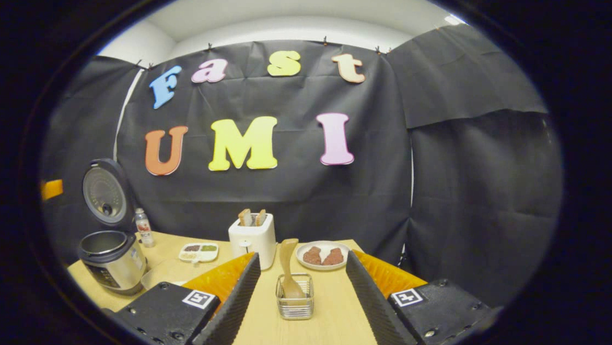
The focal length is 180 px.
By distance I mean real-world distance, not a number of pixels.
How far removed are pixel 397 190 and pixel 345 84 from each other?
75.6 cm

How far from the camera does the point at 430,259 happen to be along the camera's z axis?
0.653 m

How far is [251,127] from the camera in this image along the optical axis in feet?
2.812

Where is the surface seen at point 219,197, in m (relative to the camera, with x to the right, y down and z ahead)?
(-0.432, 0.134, 0.791)

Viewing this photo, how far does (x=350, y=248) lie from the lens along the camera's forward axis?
59.3 cm

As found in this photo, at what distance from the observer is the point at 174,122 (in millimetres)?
771

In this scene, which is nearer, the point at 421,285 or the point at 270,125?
the point at 421,285

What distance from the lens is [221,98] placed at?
845 millimetres

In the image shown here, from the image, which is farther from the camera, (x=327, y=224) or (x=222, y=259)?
(x=327, y=224)

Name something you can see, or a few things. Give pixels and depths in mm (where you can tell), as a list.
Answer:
- table (331, 335)
- toaster (252, 238): 473 mm
- holder (294, 302): 260 mm

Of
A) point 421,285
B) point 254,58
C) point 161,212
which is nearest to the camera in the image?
point 421,285

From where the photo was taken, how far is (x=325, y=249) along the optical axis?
24.23 inches

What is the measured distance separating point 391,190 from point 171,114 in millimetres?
1358

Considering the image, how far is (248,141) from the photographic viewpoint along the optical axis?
84.6 cm

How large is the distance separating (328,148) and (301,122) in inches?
8.13

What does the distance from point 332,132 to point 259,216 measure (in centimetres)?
57.4

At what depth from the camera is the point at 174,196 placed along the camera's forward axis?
2.448ft

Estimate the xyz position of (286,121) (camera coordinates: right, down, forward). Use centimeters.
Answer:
(-9.7, -29.9, 87.5)
